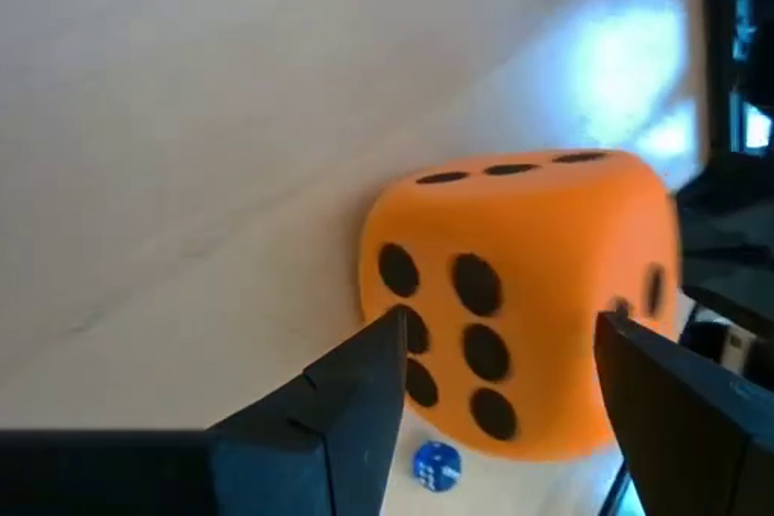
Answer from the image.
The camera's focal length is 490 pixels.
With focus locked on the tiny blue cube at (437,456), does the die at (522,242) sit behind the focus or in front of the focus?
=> In front of the focus.
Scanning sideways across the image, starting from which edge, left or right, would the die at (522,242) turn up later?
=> Left.
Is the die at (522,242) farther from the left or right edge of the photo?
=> Left.
